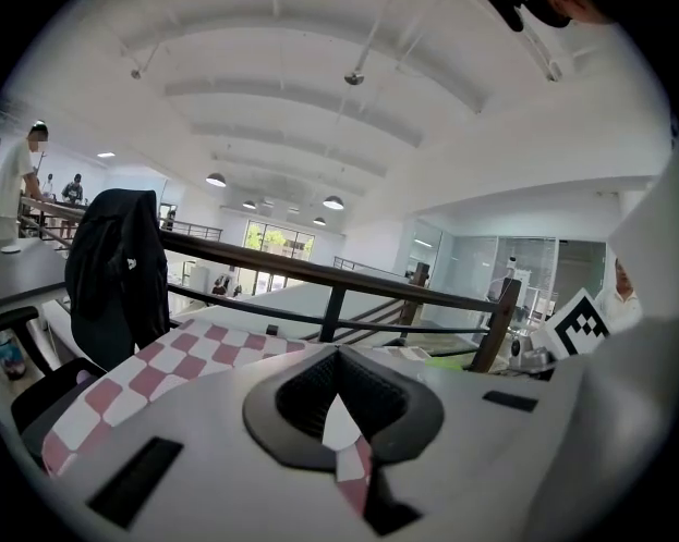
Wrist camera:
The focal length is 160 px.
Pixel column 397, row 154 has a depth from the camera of 3.1 meters.
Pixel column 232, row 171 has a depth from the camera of 4.5 meters.
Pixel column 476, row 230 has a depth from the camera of 2.9 meters.
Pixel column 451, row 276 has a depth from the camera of 3.7 meters.
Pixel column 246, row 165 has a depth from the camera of 4.1 meters.
